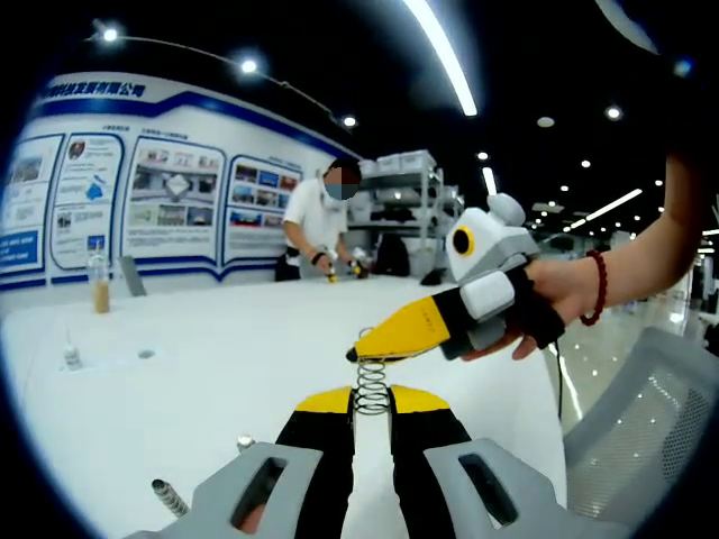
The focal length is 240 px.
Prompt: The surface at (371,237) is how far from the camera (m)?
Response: approx. 3.39 meters

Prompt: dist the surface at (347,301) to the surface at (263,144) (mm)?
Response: approx. 2194 millimeters

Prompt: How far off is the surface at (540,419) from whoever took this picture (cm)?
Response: approx. 20 centimeters

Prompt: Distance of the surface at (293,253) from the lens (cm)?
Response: approx. 153 centimeters

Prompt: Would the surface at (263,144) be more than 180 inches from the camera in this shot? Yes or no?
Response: no

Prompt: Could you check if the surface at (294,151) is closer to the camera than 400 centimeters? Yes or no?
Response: yes

